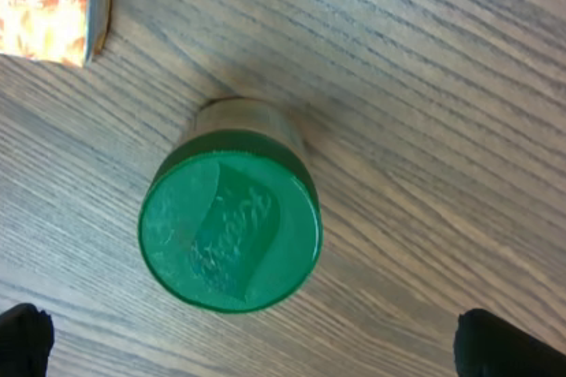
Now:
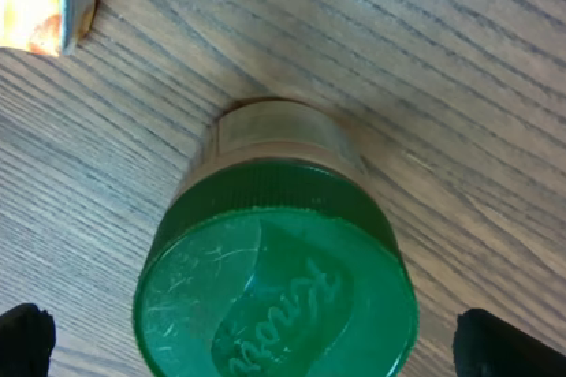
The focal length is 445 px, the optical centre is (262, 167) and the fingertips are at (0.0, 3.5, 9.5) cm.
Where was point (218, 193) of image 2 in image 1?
[192, 147]
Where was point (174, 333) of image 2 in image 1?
[165, 243]
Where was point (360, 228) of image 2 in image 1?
[280, 165]
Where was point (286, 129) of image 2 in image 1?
[242, 113]
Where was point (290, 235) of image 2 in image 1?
[237, 171]
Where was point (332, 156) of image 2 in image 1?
[271, 129]
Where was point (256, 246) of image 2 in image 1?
[216, 179]
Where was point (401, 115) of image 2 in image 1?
[333, 109]
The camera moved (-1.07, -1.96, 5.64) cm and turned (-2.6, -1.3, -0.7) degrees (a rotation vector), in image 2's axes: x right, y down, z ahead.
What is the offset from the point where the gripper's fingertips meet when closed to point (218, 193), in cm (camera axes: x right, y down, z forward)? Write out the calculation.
Match in image 1: (192, 147)
Lens distortion: small
Without the rotation = (192, 147) rotated by (2.6, 1.3, 0.7) degrees = (202, 126)
Disparity in y = 126 - 193 = -67 px
Pixels from centre = 126 - 167 = -41 px
Depth = (focal length * move down - pixels from centre * move ahead) / disparity = (445 * (-1.96) - (-41) * 5.64) / (-67) = (-872.2 - (-231.24)) / (-67) = -640.96 / (-67) = 9.6 cm
Right of the camera = (x - centre x) * depth / focal length = (218 - 262) * 9.6 / 445 = -0.9 cm
Down from the camera = (y - centre y) * depth / focal length = (193 - 167) * 9.6 / 445 = 0.6 cm
Offset = (right, down, depth) - fingertips = (-0.9, 0.6, 9.6) - (0.0, 3.5, 9.5) = (-0.9, -2.9, 0.1) cm
Between the fingers? no
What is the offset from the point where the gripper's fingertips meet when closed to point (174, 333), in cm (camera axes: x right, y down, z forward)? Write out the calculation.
Match in image 1: (165, 243)
Lens distortion: small
Without the rotation = (165, 243) rotated by (2.6, 1.3, 0.7) degrees = (175, 221)
Disparity in y = 221 - 333 = -112 px
Pixels from centre = 221 - 167 = 54 px
Depth = (focal length * move down - pixels from centre * move ahead) / disparity = (445 * (-1.96) - 54 * 5.64) / (-112) = (-872.2 - 304.56) / (-112) = -1176.76 / (-112) = 10.5 cm
Right of the camera = (x - centre x) * depth / focal length = (174 - 262) * 10.5 / 445 = -2.1 cm
Down from the camera = (y - centre y) * depth / focal length = (333 - 167) * 10.5 / 445 = 3.9 cm
Offset = (right, down, depth) - fingertips = (-2.1, 3.9, 10.5) - (0.0, 3.5, 9.5) = (-2.1, 0.4, 1.0) cm
Between the fingers? maybe
